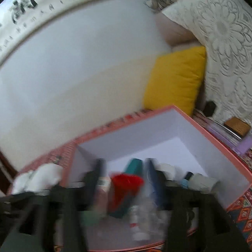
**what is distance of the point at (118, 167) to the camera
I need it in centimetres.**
Close to 39.2 centimetres.

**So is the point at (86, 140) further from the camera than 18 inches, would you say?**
nope

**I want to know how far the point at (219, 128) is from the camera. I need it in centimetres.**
Depth: 35.7 centimetres.

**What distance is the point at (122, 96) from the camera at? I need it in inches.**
That's 30.0 inches.

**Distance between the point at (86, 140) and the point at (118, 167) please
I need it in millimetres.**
Roughly 145 millimetres in a straight line.

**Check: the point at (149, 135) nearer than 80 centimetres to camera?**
yep

